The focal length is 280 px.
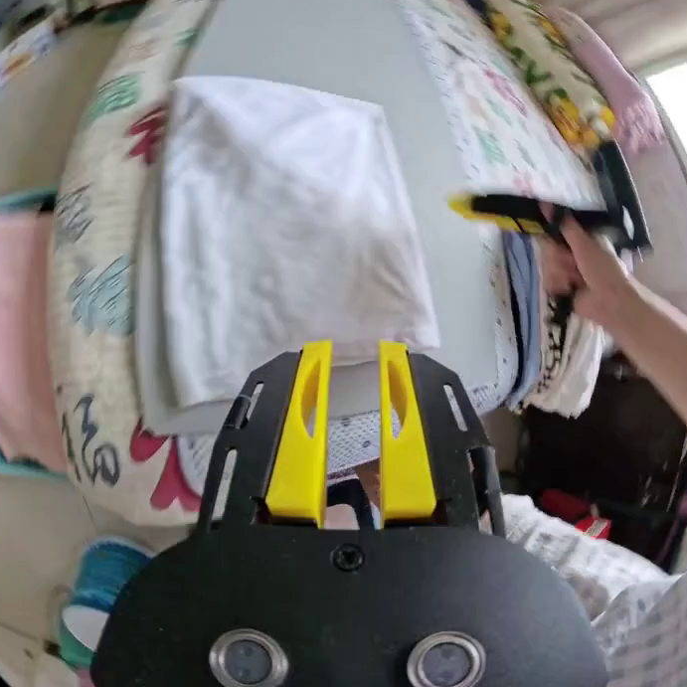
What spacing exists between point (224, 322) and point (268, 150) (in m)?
0.262

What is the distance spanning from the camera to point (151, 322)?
0.300 meters

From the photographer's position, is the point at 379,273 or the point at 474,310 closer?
the point at 379,273

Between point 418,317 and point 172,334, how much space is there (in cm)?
33.1

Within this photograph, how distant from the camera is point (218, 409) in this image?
1.085 ft

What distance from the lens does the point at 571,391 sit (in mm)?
609

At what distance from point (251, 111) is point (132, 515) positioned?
2.036 ft

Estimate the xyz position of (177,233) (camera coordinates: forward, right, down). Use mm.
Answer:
(302, -211, -138)

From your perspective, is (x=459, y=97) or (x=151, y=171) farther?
(x=459, y=97)

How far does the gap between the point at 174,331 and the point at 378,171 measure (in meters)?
0.400

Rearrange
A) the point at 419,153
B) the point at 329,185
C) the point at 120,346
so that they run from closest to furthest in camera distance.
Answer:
the point at 120,346, the point at 329,185, the point at 419,153

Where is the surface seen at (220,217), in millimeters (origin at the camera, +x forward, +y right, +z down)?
(321, -161, -162)

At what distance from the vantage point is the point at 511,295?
0.612 meters

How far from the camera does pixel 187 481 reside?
0.323m

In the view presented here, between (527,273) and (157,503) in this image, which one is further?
(527,273)

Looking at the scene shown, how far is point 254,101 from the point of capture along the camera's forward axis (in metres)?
0.333

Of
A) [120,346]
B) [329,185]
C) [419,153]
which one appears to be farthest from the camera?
[419,153]

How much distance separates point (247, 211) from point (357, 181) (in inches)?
7.26

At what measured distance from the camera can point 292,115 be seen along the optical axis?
36.2 centimetres

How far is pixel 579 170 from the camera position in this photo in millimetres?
1089

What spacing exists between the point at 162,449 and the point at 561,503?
1821mm

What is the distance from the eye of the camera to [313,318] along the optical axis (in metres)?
0.350

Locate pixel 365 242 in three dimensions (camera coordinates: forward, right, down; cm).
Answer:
(39.2, 3.2, -14.8)
